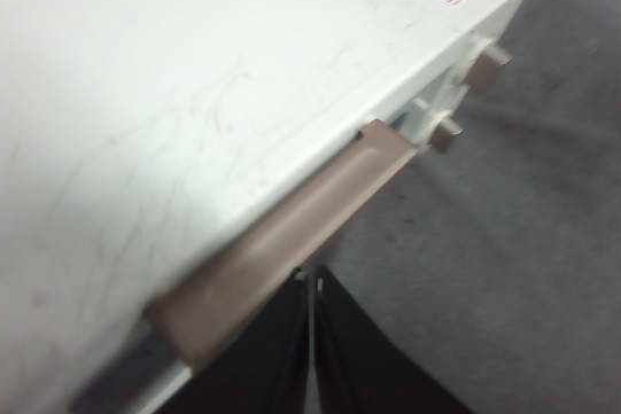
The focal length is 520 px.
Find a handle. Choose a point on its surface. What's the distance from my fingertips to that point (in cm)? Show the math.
Where the fingertips would meet: at (315, 282), depth ≈ 12.3 cm
Handle: at (200, 312), depth ≈ 19.1 cm
Ahead = object depth - fingertip depth = 19.1 - 12.3 = 6.8 cm
Right of the fingertips ≈ -4.2 cm
Down from the fingertips ≈ 2.7 cm
Straight-line distance = √(ahead² + right² + down²) = √(6.8² + (-4.2)² + 2.7²) = 8.4 cm
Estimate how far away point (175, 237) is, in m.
0.191
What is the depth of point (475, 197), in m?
0.465
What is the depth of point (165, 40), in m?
0.241
